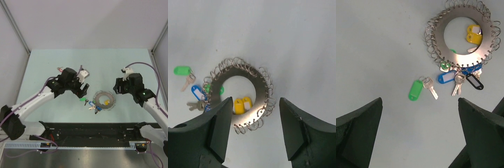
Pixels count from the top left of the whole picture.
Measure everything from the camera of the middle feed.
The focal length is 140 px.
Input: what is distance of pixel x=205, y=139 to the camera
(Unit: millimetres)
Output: Approximately 72 millimetres
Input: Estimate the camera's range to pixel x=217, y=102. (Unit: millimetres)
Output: Approximately 318 millimetres
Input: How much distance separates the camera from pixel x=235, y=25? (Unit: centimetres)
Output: Approximately 32.1 centimetres
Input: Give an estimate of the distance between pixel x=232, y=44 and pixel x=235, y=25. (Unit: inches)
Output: Approximately 1.8 inches
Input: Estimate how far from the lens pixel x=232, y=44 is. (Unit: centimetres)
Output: Approximately 32.0 centimetres
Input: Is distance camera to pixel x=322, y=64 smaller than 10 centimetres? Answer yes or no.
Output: No
